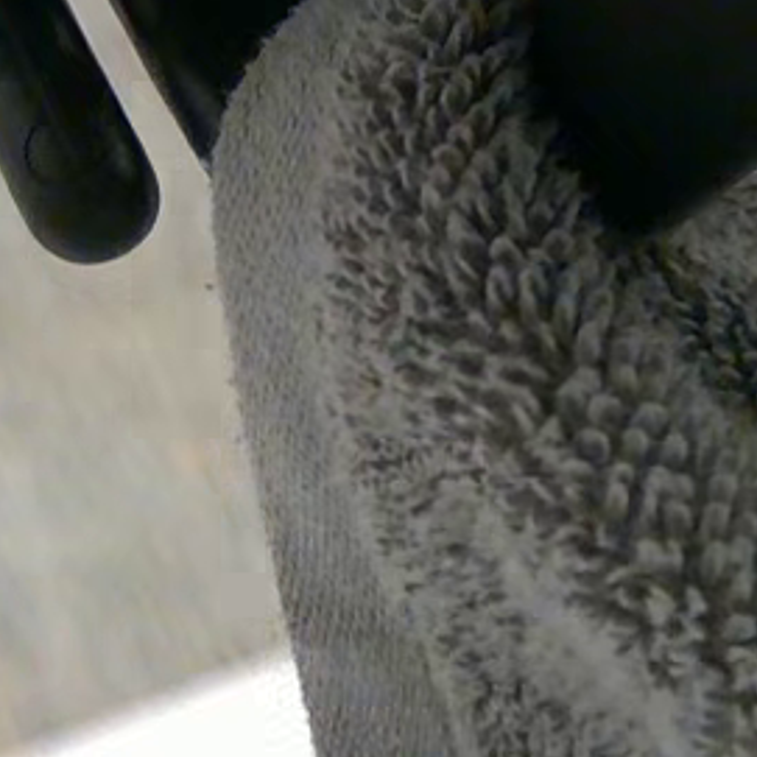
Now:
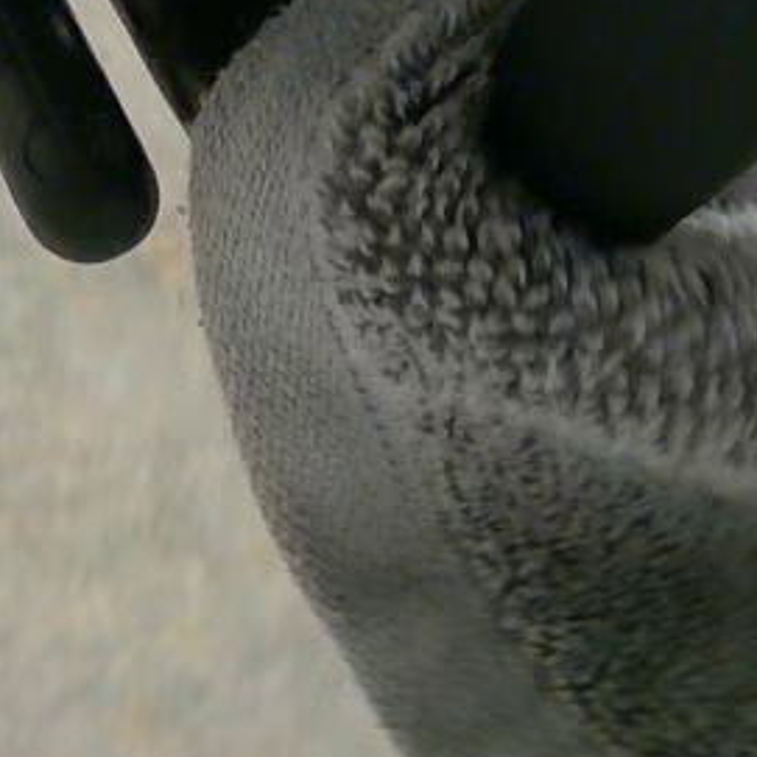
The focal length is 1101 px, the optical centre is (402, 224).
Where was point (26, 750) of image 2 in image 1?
[96, 456]
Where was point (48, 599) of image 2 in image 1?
[94, 337]
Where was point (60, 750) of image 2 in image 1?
[124, 454]
